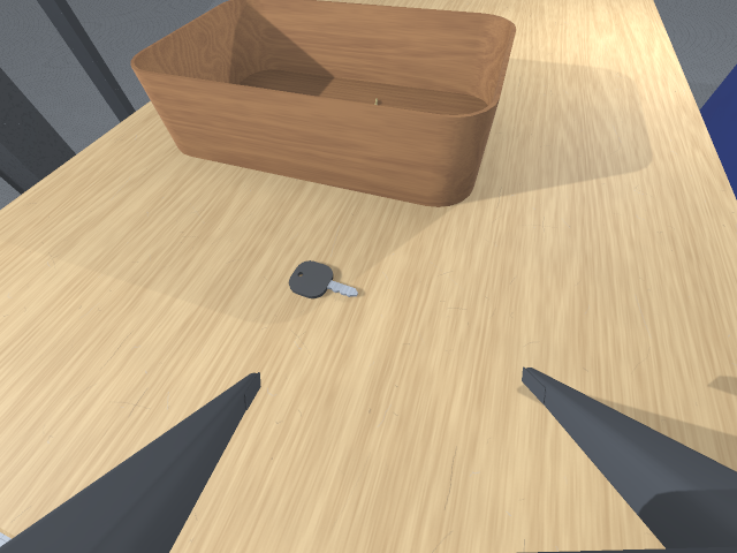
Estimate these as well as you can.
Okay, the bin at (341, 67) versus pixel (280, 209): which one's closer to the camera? pixel (280, 209)
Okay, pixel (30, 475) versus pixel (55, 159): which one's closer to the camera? pixel (30, 475)
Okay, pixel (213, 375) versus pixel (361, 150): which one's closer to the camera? pixel (213, 375)
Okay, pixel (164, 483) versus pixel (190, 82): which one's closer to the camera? pixel (164, 483)
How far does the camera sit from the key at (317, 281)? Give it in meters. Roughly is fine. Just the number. 0.22
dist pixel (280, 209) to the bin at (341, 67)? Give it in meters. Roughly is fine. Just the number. 0.22
